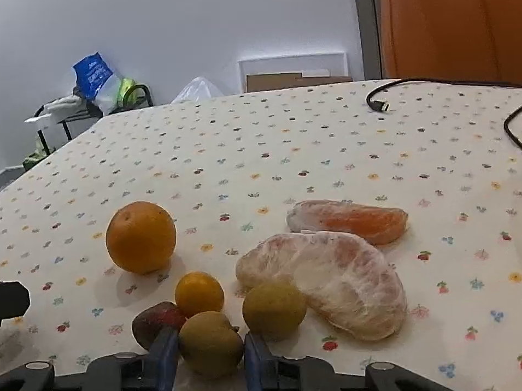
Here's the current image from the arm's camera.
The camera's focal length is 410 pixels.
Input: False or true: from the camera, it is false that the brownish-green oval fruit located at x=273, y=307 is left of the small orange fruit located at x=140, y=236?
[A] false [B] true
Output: B
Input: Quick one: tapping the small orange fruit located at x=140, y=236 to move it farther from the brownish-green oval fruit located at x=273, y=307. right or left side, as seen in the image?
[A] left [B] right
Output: B
